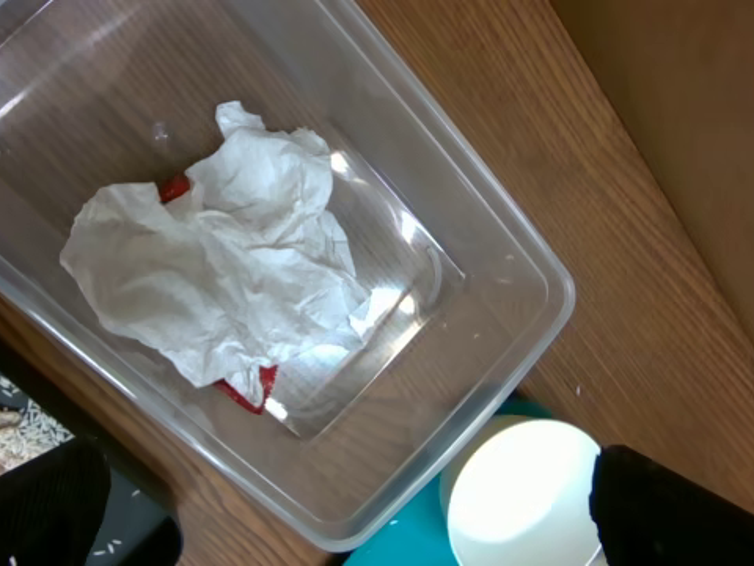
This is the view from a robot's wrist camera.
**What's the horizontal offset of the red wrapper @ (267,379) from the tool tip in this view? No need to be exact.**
5 centimetres left

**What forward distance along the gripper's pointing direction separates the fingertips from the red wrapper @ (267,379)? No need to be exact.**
16 centimetres

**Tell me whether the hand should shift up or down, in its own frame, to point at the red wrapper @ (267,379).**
down

